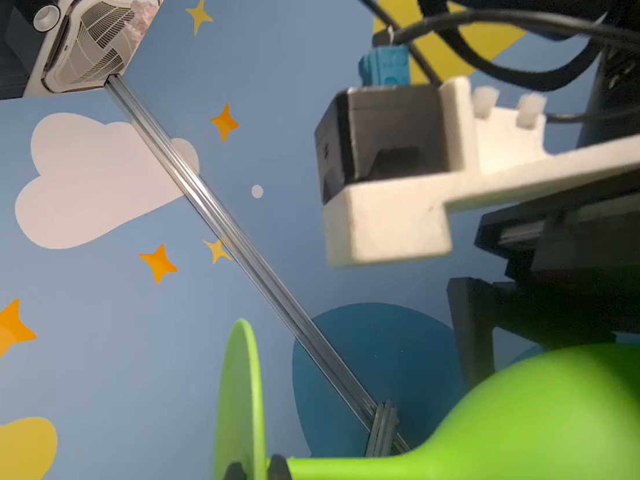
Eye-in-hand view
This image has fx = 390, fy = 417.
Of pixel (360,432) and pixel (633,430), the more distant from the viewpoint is pixel (360,432).
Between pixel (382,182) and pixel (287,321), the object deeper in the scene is pixel (287,321).
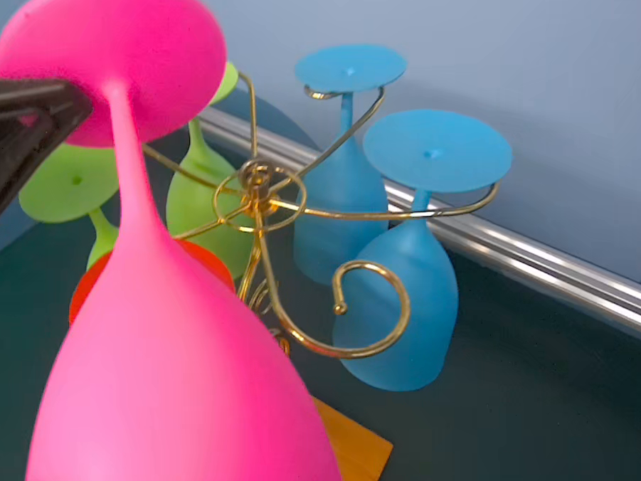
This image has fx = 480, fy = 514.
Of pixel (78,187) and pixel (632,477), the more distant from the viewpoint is pixel (632,477).
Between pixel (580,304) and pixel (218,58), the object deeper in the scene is pixel (580,304).
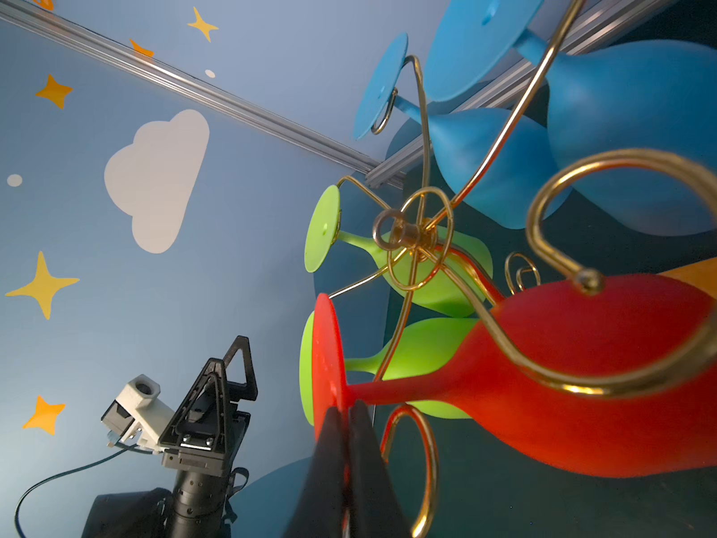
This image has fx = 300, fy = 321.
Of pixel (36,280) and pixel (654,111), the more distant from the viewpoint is pixel (36,280).
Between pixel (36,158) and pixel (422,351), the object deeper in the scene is pixel (36,158).
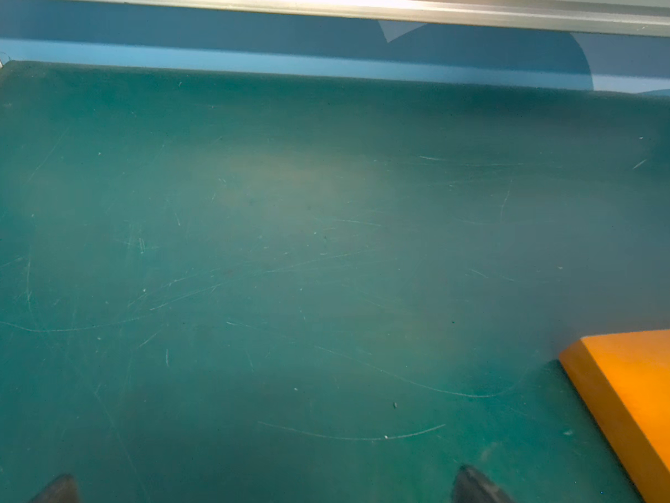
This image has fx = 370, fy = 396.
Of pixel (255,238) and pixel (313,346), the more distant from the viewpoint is pixel (255,238).
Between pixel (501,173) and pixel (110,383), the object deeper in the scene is pixel (501,173).
